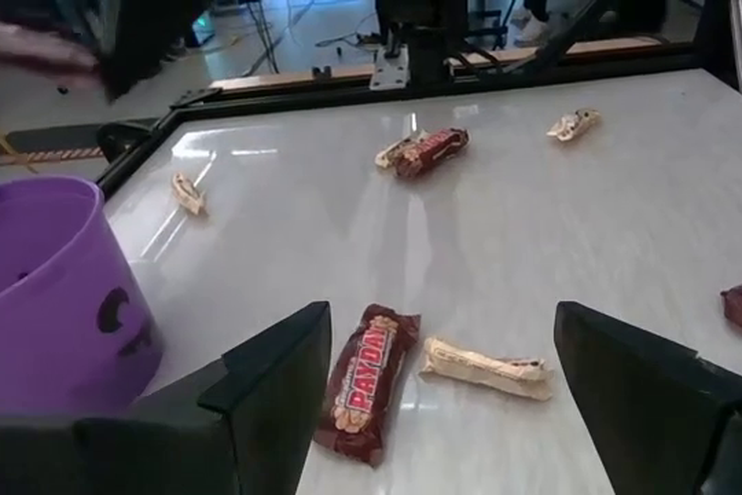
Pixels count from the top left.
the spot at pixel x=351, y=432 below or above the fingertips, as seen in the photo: below
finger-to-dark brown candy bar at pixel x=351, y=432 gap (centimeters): 14.7
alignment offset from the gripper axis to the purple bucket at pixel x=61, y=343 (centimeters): left: 18.6, then down: 6.5
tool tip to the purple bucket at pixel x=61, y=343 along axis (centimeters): 9.9
